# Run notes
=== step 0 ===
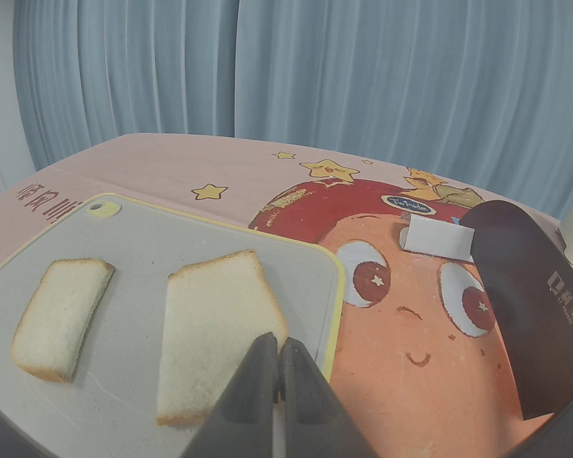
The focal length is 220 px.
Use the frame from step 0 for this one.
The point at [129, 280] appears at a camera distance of eleven centimetres.
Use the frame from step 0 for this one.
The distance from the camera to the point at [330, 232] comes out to seventeen centimetres.
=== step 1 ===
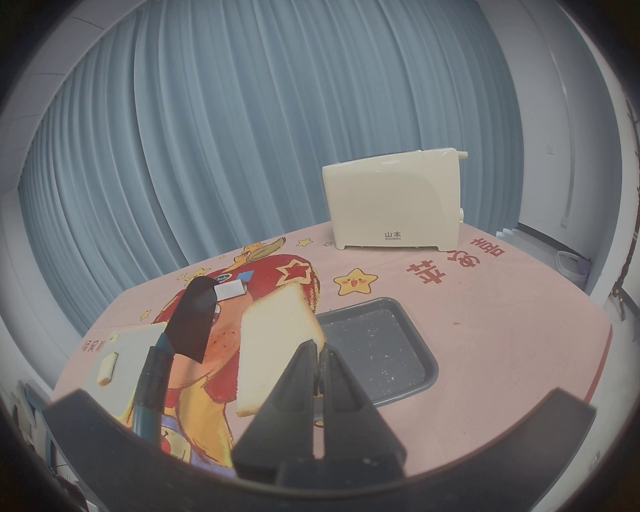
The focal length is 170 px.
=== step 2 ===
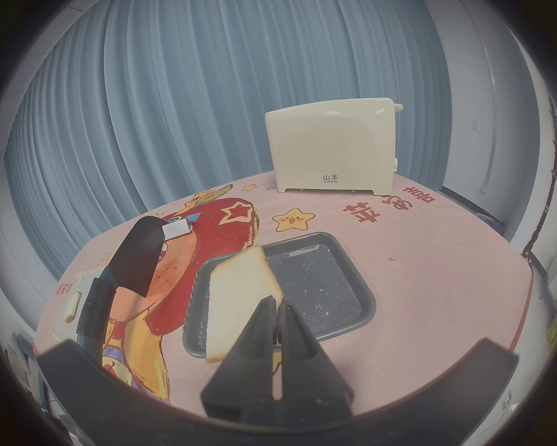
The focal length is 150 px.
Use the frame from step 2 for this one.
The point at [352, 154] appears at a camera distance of twenty-one centimetres.
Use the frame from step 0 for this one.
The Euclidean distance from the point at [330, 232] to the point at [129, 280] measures fifteen centimetres.
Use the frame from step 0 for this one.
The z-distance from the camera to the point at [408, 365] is nine centimetres.
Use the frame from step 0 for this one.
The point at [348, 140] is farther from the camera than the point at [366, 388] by seventy-one centimetres.
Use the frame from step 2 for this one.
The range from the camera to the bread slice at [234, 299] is nine centimetres.
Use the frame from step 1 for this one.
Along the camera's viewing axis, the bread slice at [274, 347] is nine centimetres out.
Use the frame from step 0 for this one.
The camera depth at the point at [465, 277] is fourteen centimetres.
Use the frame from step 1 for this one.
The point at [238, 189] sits eighty-four centimetres from the camera.
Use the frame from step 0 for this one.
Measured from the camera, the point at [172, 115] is ninety-three centimetres away.
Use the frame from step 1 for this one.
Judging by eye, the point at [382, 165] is twenty-three centimetres from the camera.
